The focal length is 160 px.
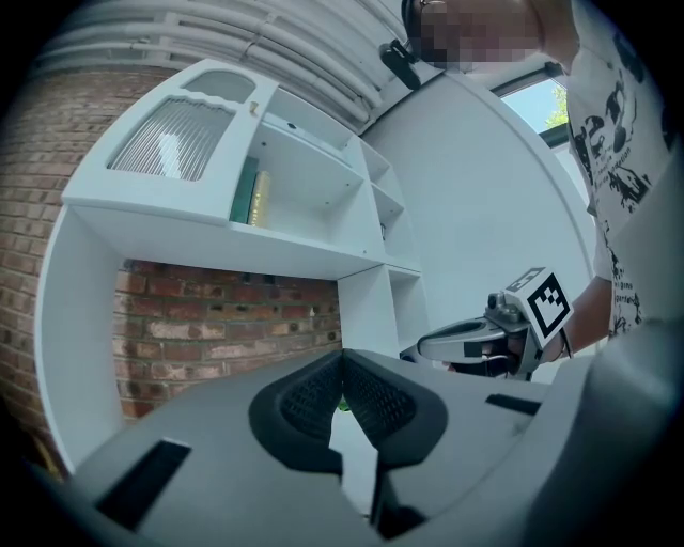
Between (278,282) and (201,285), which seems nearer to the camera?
(201,285)

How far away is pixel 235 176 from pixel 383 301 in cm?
47.9

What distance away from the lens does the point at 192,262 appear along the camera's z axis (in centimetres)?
32.5

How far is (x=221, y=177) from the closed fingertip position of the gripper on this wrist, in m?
0.313

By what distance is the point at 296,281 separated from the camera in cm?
63.7

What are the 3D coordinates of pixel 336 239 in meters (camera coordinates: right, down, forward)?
(-0.025, -0.143, 0.706)

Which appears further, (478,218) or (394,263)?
(478,218)

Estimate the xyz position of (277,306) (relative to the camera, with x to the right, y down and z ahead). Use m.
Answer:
(-0.234, 0.124, 0.559)

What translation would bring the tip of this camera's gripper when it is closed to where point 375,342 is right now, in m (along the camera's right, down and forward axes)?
(0.098, 0.168, 0.368)

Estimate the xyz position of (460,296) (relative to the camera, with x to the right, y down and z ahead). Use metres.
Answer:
(0.571, 0.118, 0.676)

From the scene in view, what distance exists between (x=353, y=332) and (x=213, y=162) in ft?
1.980

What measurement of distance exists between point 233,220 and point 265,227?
8.0 cm

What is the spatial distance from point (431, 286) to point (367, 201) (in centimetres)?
55.0

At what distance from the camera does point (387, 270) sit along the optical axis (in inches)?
19.38

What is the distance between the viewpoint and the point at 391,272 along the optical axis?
543 mm

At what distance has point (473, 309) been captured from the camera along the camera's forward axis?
61.9cm

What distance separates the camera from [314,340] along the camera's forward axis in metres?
0.618

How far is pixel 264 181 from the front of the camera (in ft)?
1.255

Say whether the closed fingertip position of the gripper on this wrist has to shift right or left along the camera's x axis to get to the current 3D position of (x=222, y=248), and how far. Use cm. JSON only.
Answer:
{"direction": "left", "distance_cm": 24.4}

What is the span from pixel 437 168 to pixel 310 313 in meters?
1.158

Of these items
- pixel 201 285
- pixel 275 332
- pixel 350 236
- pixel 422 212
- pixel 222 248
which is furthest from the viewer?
pixel 422 212

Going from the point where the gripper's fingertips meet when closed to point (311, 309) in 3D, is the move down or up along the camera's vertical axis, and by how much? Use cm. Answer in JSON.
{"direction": "down", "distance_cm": 10.0}

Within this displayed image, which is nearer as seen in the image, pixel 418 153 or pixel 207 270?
pixel 207 270

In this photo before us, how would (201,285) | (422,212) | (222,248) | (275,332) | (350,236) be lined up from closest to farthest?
(222,248), (201,285), (275,332), (350,236), (422,212)

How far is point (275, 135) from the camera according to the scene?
348 mm

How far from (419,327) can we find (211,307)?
0.780 meters

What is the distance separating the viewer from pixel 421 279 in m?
0.670
